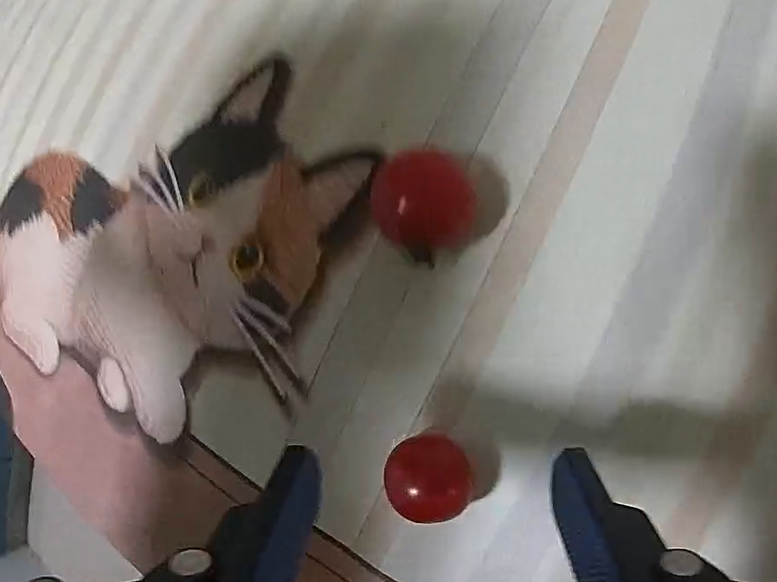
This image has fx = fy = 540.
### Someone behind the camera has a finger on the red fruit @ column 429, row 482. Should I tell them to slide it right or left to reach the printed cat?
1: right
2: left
2: left

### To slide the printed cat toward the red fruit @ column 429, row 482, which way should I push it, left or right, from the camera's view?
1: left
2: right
2: right

